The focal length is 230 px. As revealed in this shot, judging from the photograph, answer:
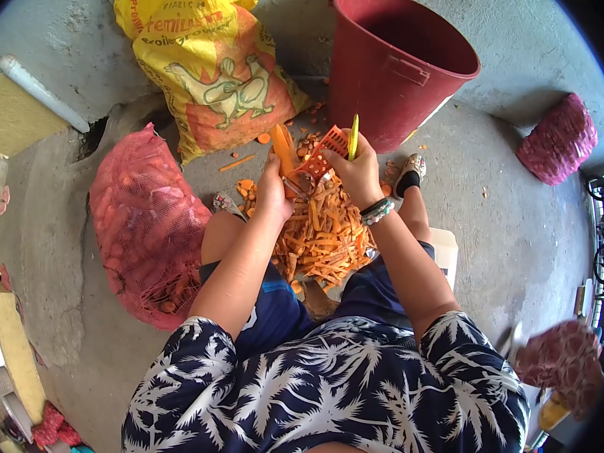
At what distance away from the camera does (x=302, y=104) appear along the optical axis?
2.771 ft

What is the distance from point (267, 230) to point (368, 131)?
58.5 centimetres

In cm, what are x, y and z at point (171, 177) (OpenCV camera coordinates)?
(-41.1, -15.9, 64.2)

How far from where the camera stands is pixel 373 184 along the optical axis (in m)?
0.314

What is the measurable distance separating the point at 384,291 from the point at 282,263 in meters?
0.453

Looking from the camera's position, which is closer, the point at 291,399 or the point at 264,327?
the point at 291,399

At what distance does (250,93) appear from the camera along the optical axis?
63.0 centimetres

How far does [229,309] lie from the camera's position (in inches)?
12.00

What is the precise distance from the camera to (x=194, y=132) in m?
0.699

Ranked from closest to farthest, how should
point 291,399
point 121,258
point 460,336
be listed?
1. point 291,399
2. point 460,336
3. point 121,258

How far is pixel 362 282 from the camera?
489 mm

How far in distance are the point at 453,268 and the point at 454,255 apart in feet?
0.167

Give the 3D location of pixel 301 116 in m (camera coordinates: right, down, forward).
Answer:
(0.007, -0.467, 0.909)

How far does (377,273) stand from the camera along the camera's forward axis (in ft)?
1.513

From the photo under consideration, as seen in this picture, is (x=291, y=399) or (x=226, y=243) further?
(x=226, y=243)

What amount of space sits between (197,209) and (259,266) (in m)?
0.463

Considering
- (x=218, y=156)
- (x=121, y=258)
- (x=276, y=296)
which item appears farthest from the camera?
(x=218, y=156)

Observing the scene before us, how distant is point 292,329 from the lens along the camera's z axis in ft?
1.225

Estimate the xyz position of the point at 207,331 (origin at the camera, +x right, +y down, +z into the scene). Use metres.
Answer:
(-0.119, 0.135, 0.258)

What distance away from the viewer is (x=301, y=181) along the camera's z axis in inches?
14.40

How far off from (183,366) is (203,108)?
70.9 cm

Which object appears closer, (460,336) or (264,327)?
(460,336)

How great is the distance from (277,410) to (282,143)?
0.378m
